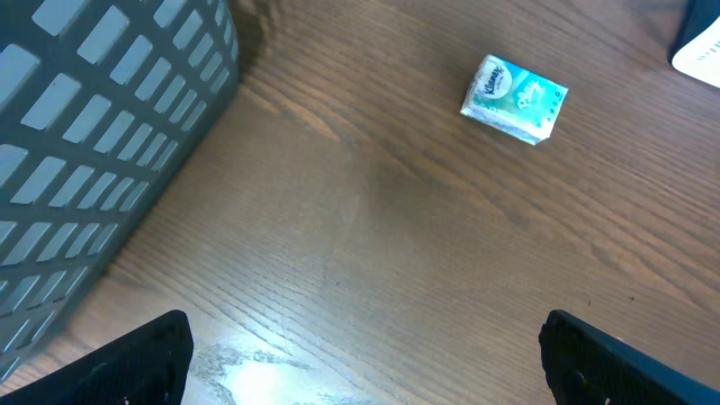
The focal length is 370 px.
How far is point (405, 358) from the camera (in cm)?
30.5
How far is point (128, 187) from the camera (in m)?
0.250
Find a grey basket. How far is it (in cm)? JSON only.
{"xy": [118, 68], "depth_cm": 17.7}
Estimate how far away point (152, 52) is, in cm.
19.2
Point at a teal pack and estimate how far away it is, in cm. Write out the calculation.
Location: (513, 100)
Edge pixels: (472, 82), (556, 118)
Apparent span = √((556 − 472)² + (118 − 82)²) = 91 px
Physical span ≈ 7.6 cm
Distance = focal length × physical span / apparent span = 370 × 7.6 / 91 = 30.9 cm
